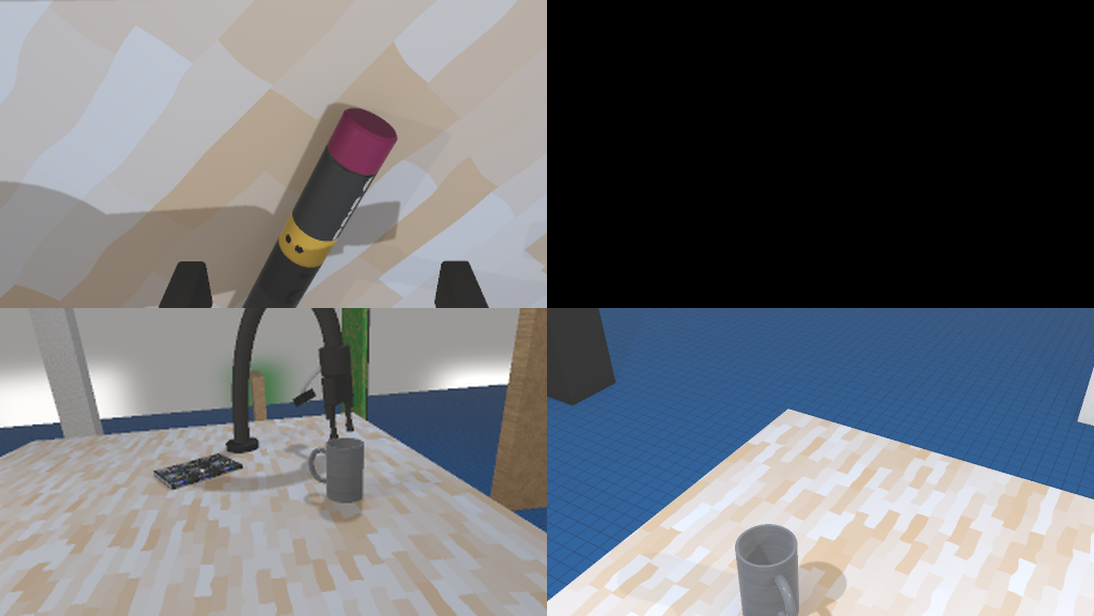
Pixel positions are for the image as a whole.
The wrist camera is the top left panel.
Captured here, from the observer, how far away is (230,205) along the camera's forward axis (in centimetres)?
14.4

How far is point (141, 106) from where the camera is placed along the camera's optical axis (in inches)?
4.88

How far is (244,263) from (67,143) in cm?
7.5

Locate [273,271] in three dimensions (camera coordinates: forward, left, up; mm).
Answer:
(142, -1, -41)

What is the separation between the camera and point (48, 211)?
0.476ft

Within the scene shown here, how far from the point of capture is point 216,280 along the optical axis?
164mm

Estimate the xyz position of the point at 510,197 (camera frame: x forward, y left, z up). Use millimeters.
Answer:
(144, -92, -17)

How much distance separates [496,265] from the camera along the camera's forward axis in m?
0.164

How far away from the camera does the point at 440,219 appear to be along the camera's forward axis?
0.489 ft

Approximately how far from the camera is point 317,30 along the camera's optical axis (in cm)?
11.1

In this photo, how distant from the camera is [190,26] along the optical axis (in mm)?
111
